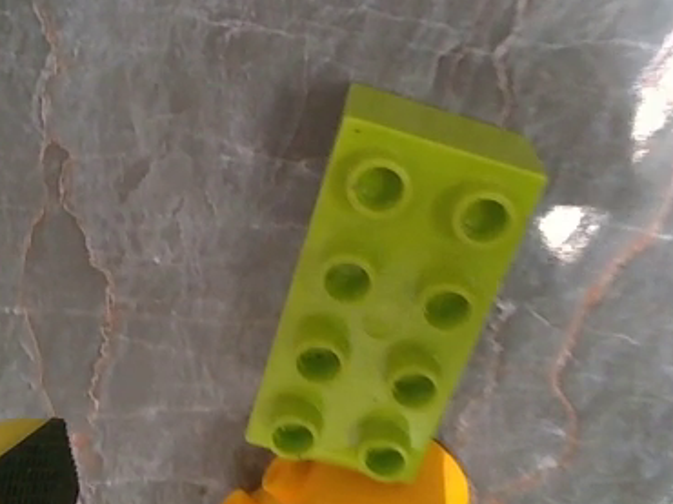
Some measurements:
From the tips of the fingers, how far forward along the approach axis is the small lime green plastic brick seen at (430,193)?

Around 27 mm forward.

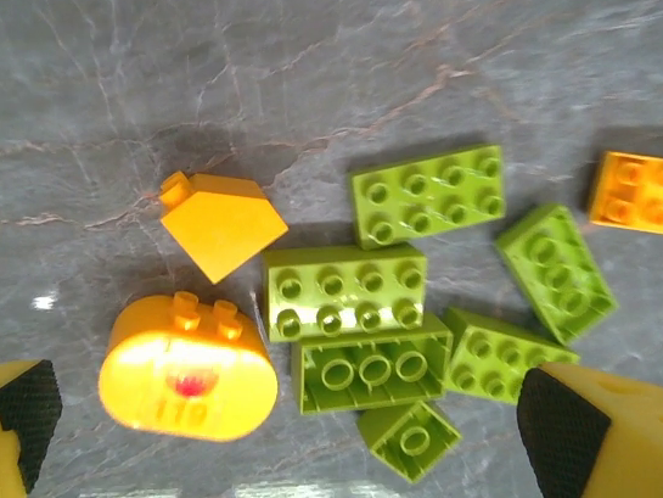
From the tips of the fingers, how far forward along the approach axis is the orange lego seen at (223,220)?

Around 69 mm forward.

